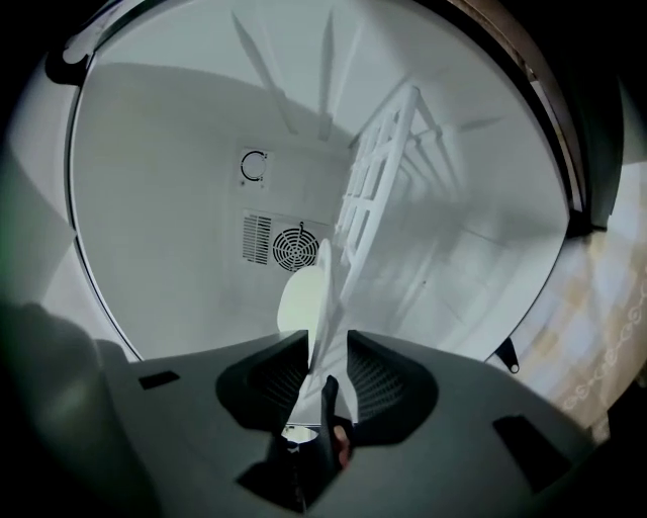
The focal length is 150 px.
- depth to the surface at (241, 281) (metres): 0.29
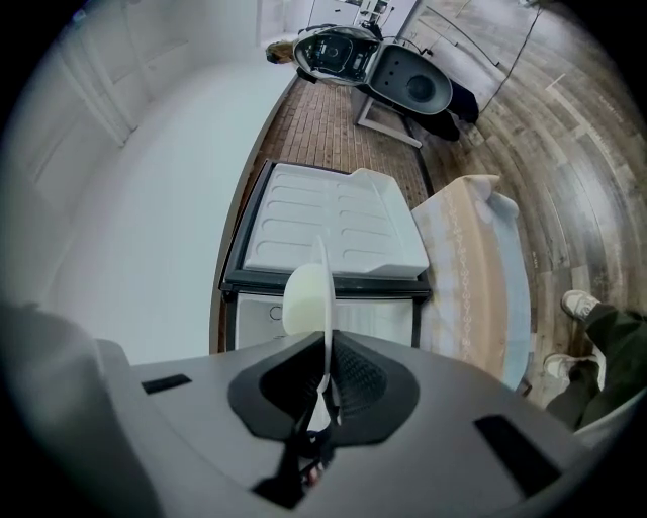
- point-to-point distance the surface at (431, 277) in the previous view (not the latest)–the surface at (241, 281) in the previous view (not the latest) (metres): 0.38
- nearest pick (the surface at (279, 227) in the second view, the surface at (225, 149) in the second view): surface at (279, 227) in the second view
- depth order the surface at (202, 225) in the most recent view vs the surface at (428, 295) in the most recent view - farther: surface at (202, 225) in the most recent view
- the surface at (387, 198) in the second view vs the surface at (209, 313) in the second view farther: surface at (209, 313) in the second view
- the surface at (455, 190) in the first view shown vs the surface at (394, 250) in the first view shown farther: surface at (394, 250) in the first view shown
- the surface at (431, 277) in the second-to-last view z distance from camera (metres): 0.26
